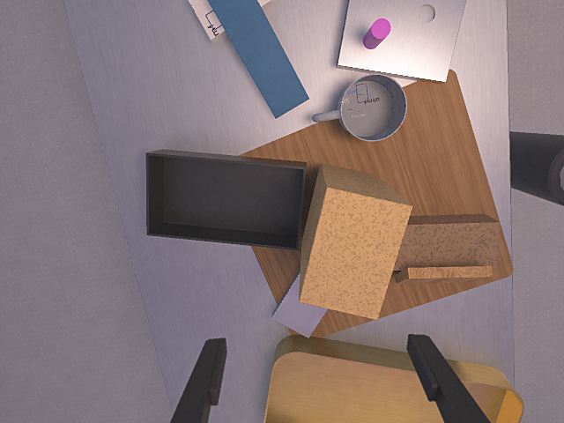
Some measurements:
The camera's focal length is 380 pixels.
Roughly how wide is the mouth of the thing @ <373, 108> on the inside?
roughly 7.1 cm
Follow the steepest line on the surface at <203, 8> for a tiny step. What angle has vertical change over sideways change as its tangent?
roughly 0 degrees
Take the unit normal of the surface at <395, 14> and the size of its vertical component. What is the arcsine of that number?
roughly 90 degrees
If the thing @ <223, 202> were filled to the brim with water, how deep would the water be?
roughly 5.0 cm
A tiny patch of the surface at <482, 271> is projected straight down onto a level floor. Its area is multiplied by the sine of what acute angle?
roughly 62 degrees
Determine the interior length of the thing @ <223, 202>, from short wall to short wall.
roughly 19.1 cm
